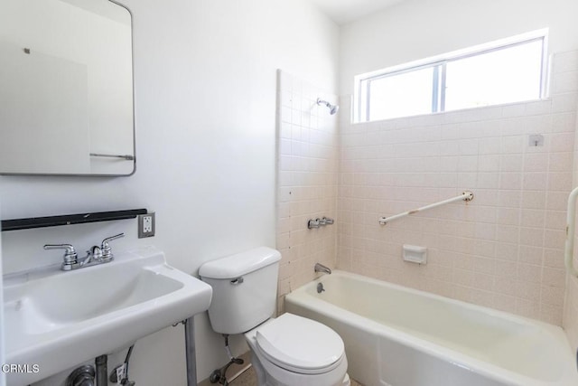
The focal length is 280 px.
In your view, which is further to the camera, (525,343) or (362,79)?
(362,79)

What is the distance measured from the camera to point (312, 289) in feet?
7.13

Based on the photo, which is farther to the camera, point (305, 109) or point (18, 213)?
point (305, 109)

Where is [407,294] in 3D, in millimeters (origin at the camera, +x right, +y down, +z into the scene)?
(898, 765, 2111)

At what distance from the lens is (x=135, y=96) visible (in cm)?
125

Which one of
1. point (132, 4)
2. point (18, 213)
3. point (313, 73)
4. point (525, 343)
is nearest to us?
point (18, 213)

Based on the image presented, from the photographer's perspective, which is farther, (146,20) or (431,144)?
(431,144)

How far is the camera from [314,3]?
2182 millimetres

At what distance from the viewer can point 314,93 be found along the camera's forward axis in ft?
7.30

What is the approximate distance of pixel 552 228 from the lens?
1.66 meters

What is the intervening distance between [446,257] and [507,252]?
0.35 m

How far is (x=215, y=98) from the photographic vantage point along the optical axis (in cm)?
156

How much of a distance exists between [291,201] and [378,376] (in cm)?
120

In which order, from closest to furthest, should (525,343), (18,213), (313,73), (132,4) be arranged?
(18,213), (132,4), (525,343), (313,73)

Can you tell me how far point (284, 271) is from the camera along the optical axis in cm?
202

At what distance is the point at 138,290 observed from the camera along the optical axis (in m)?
1.17

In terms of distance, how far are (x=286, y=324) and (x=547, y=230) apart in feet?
5.39

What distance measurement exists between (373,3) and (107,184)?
2248mm

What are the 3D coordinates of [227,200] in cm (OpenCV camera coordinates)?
(-37, 4, 165)

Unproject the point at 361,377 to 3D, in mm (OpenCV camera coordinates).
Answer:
(431, 1092, 1655)

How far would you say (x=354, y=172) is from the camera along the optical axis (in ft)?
7.97

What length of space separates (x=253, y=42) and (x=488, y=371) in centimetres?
214

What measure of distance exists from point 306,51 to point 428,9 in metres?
0.93
